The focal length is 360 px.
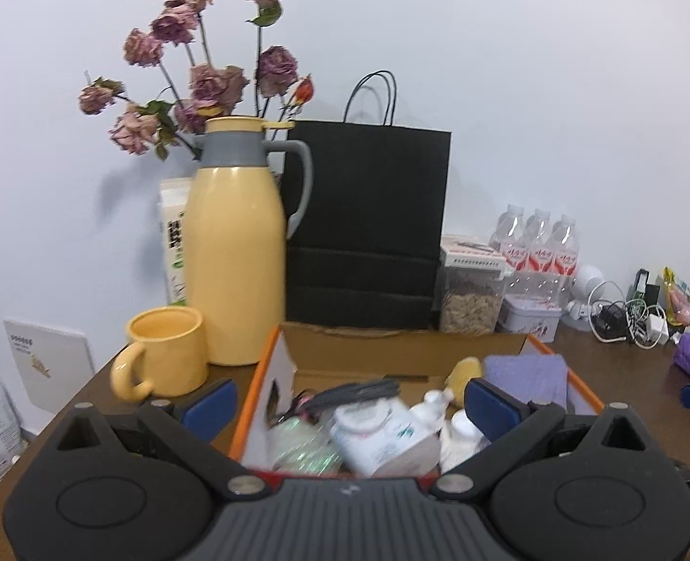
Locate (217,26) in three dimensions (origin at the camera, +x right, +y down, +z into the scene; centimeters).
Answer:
(-25.4, -50.5, 54.0)

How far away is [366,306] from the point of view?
57.5 centimetres

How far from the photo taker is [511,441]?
2.82 inches

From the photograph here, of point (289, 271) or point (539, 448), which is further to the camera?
point (289, 271)

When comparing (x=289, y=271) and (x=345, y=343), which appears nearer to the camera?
(x=345, y=343)

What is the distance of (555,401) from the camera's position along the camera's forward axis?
30.4cm

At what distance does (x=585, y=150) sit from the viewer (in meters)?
0.585

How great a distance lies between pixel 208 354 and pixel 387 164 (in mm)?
373

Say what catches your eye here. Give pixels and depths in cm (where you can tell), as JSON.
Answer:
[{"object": "orange cardboard box", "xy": [253, 394], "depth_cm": 27.6}, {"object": "yellow thermos jug", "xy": [234, 260], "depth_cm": 40.9}, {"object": "white bottle", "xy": [427, 413]}]

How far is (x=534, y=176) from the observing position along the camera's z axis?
61.2 cm

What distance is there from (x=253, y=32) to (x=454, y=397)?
27.48 inches

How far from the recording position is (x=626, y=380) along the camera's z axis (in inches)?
16.89

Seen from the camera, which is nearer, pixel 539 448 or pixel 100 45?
pixel 539 448

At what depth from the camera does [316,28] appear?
54.4 centimetres

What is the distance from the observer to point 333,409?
267 millimetres

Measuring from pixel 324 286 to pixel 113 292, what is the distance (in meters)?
0.533

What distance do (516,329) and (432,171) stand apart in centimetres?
30.0

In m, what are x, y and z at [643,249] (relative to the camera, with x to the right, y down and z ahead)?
(0.725, -0.083, 0.637)
